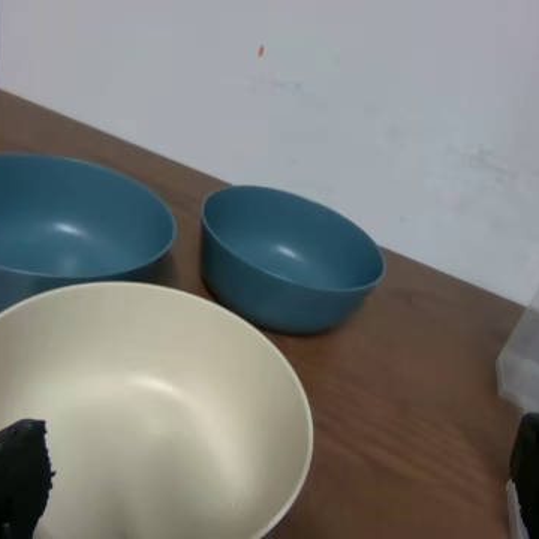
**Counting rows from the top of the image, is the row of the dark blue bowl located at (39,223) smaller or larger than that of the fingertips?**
Smaller.

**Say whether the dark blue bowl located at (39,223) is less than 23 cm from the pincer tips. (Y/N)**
N.

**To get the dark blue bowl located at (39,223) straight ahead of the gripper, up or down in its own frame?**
Down.

